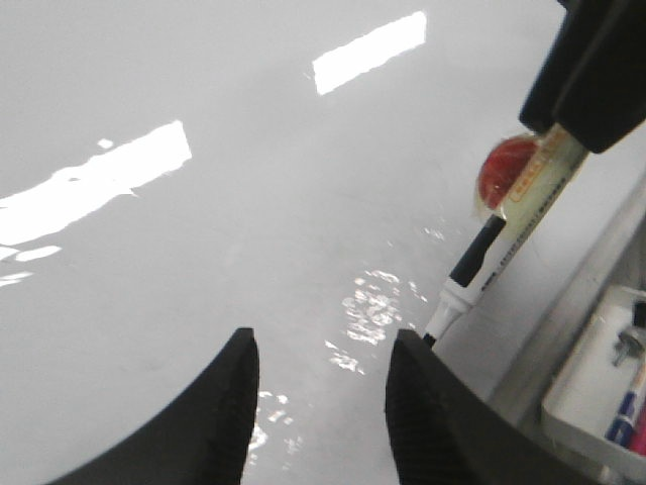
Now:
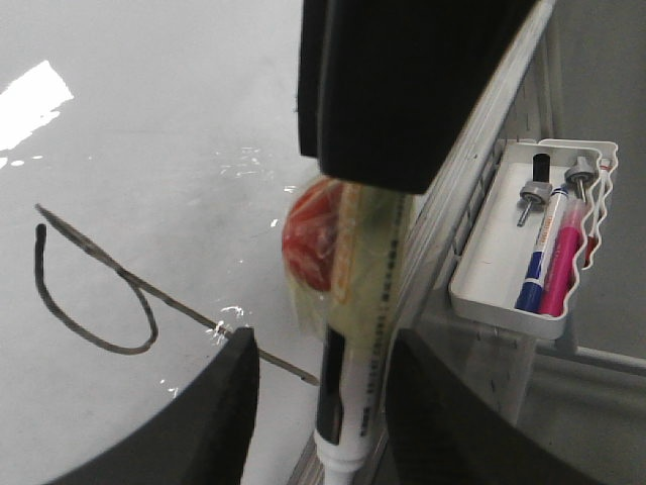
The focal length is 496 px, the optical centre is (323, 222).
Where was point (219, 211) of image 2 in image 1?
[393, 267]
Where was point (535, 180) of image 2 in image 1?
[635, 325]
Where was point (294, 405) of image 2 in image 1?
hidden
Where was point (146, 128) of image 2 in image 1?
[353, 195]
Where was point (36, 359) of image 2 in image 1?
[265, 333]
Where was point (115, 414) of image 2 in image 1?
[307, 391]
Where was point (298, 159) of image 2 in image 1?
[453, 244]
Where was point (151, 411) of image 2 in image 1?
[331, 398]
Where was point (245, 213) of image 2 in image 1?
[411, 273]
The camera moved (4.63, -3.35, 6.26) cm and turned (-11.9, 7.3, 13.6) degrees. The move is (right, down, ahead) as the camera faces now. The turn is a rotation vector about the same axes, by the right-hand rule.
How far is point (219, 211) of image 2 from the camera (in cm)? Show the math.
Match in image 1: (393, 267)
Lens distortion: small
With the camera's turn undone = (393, 267) rotated by (11.9, -7.3, -13.6) degrees = (326, 154)
Parallax in x = 326 - 219 = 107 px
Pixels from centre = 326 - 323 = 3 px
Depth = (focal length * move right - pixels from centre * move ahead) / parallax = (496 * 4.63 - 3 * 6.26) / 107 = (2296.48 - 18.78) / 107 = 2277.7 / 107 = 21.3 cm
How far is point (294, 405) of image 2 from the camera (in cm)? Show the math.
Match in image 1: hidden, so can't triangulate
Depth by eye ~ 19.3 cm
